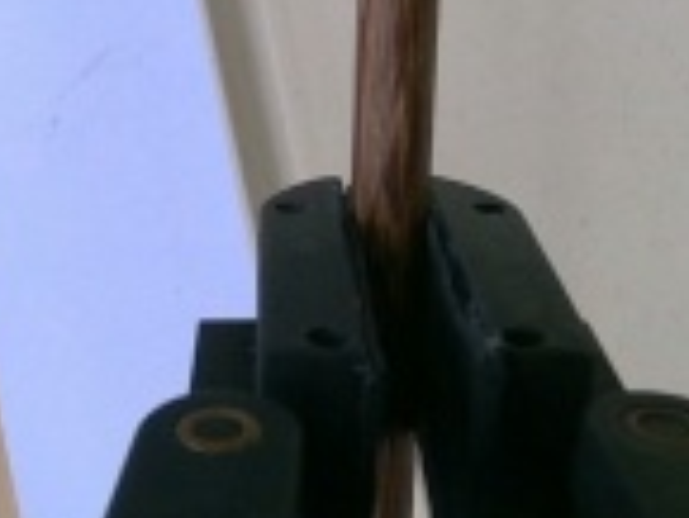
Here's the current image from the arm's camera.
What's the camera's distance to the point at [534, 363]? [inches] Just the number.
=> 3.1
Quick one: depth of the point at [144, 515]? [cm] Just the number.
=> 6.5
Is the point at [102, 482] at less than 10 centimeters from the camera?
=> no
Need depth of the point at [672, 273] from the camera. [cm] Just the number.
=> 17.6
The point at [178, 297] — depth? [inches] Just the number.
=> 11.7
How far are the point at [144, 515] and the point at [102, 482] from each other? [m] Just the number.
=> 0.300
